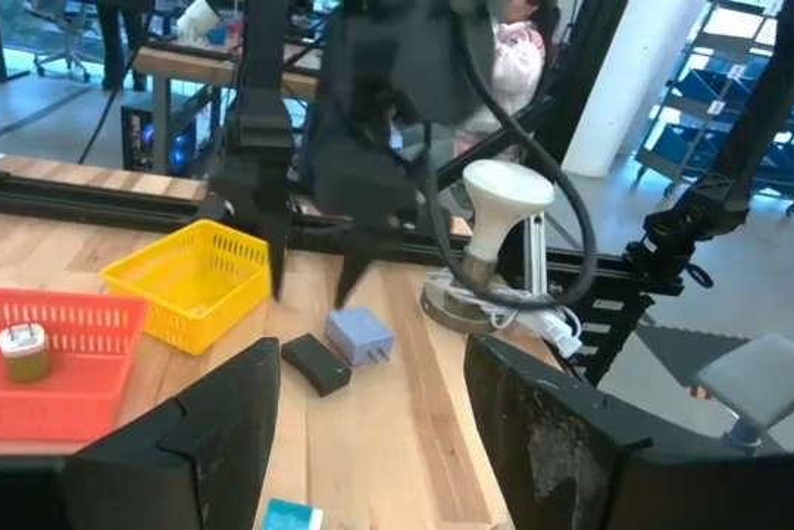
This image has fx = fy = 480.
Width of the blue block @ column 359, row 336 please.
4.8cm.
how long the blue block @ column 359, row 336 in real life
6.9cm.
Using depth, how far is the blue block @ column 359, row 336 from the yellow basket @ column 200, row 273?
20.4cm.
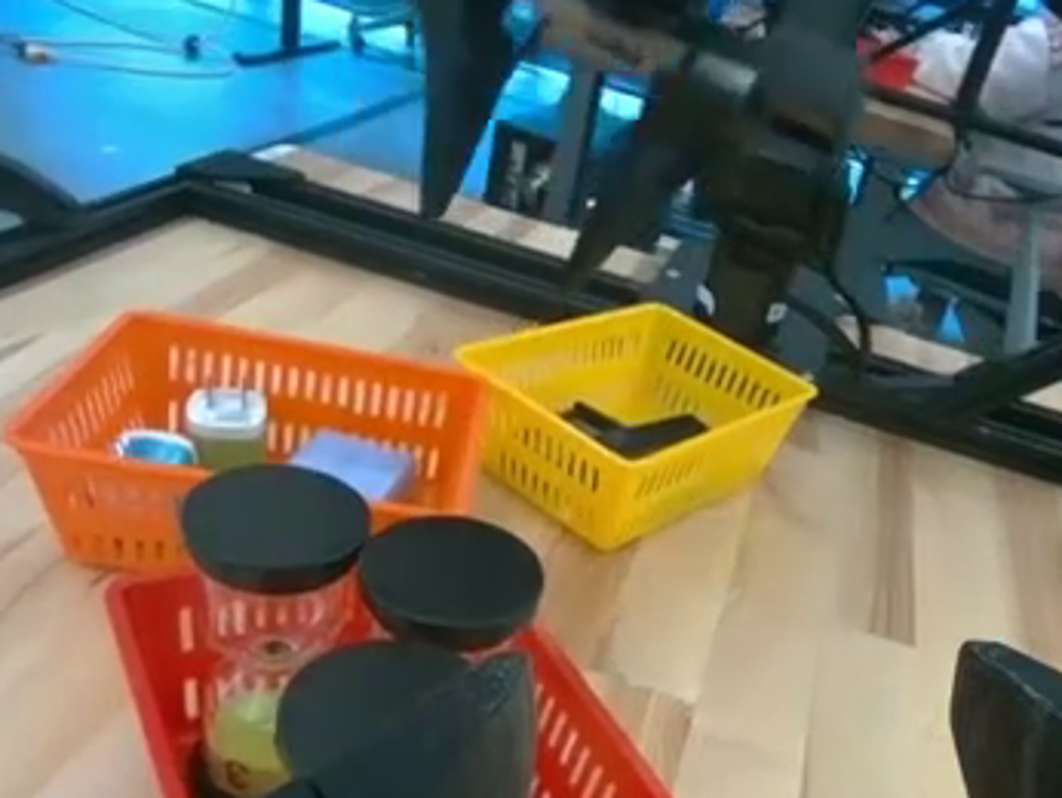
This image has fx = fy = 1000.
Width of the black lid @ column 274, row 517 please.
4.3cm.
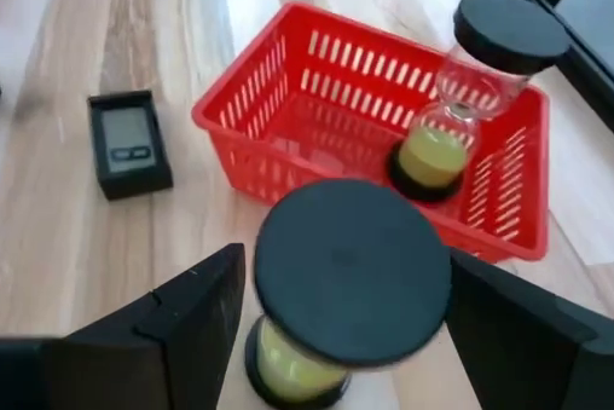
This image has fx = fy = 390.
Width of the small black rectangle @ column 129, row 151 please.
3.4cm.
